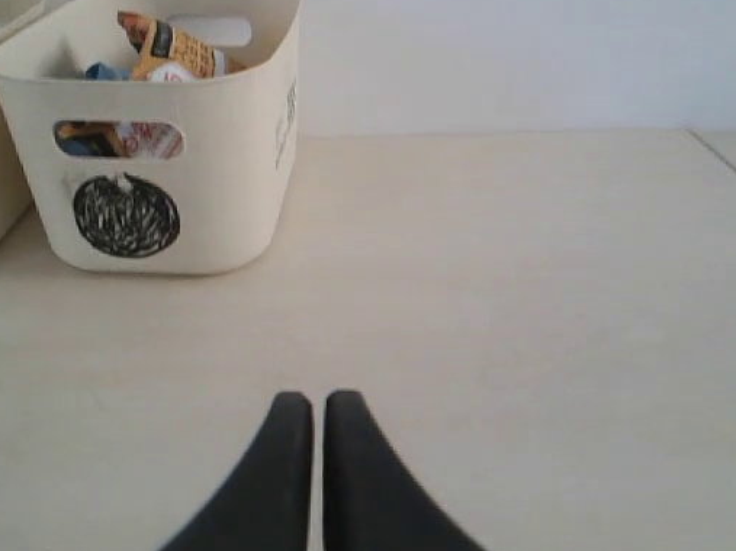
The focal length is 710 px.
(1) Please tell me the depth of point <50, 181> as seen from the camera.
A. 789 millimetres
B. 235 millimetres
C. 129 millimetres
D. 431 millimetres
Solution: D.
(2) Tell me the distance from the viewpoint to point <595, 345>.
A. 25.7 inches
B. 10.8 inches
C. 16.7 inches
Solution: C.
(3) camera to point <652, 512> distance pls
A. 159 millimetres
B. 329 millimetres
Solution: B.
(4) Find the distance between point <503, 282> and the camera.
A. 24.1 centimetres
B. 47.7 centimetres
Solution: B.
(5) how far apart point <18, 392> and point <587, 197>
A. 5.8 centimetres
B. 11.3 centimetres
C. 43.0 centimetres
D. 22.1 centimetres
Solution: C.
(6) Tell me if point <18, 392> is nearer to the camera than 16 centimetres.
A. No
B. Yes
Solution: A.
